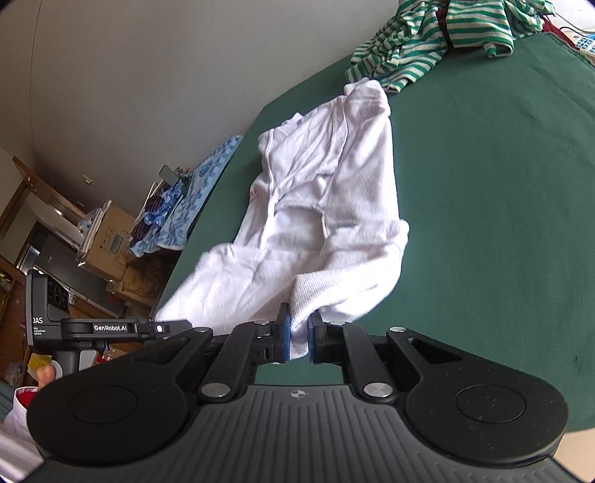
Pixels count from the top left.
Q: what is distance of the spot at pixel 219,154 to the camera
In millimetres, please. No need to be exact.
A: The spot at pixel 219,154 appears at a camera distance of 906mm.
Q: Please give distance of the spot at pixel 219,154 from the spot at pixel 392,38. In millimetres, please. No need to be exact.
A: The distance from the spot at pixel 219,154 to the spot at pixel 392,38 is 702mm.
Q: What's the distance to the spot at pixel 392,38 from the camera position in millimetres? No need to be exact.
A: The camera sees the spot at pixel 392,38 at a depth of 353mm.
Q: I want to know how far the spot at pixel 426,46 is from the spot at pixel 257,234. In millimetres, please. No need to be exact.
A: The estimated distance from the spot at pixel 257,234 to the spot at pixel 426,46 is 402mm.
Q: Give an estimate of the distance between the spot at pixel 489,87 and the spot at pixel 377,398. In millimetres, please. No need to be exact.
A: The actual distance between the spot at pixel 489,87 and the spot at pixel 377,398 is close to 357mm.
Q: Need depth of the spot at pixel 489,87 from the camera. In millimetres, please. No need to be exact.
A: The range from the camera to the spot at pixel 489,87 is 233mm.
